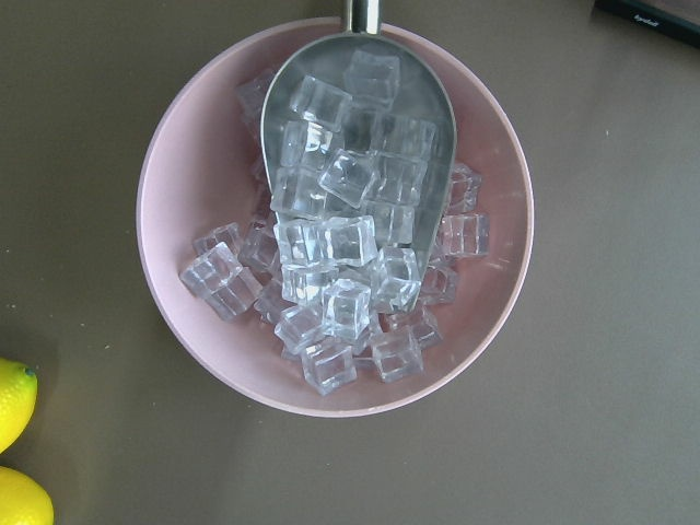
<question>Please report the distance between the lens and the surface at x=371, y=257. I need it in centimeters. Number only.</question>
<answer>25.4</answer>
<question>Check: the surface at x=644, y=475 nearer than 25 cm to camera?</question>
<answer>no</answer>
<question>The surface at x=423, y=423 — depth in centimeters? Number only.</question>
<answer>35.5</answer>
